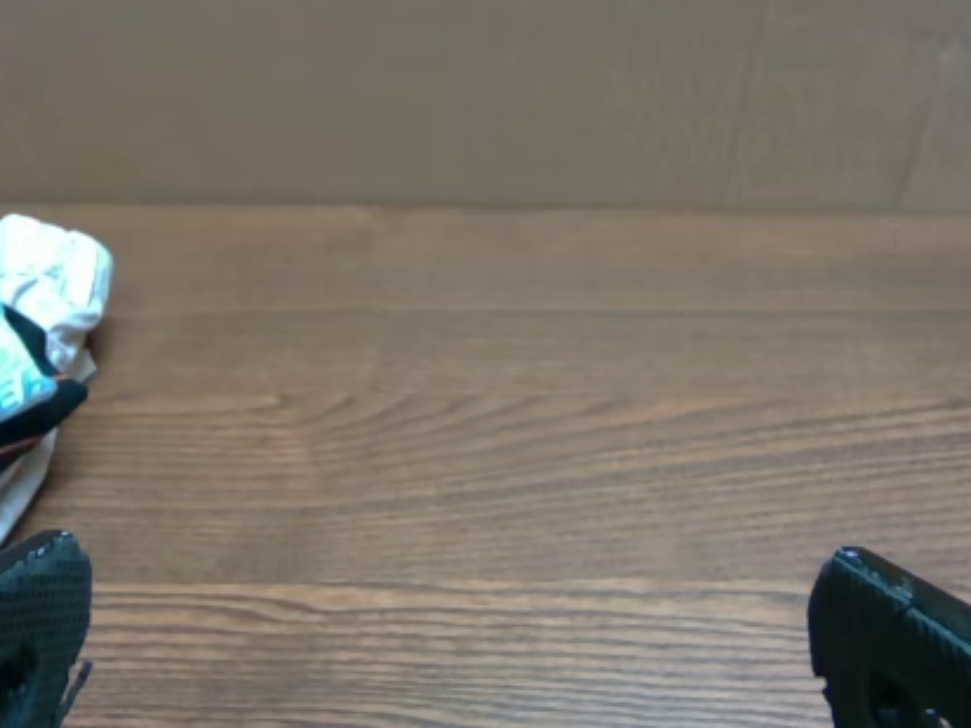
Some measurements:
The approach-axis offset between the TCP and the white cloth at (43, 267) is 28.4 centimetres.
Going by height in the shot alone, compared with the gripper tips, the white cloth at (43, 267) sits higher.
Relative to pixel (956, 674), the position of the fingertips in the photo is higher.
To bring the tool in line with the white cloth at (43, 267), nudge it left.
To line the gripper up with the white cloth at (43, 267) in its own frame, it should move 21.0 centimetres to the left and 8.0 centimetres down.
